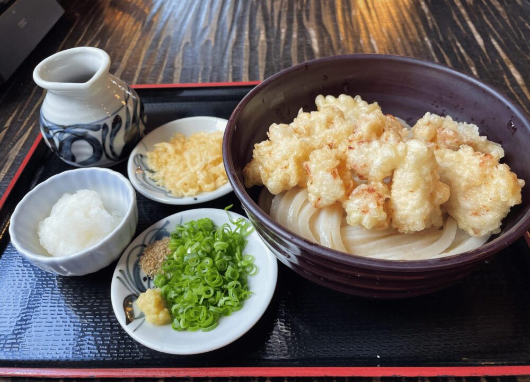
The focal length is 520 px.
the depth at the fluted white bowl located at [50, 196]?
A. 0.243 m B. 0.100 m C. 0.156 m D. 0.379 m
D
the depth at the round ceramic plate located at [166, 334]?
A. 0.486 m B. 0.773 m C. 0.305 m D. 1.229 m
C
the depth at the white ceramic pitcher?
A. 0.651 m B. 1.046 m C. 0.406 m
C
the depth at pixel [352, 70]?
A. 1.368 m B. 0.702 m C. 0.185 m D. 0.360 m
D
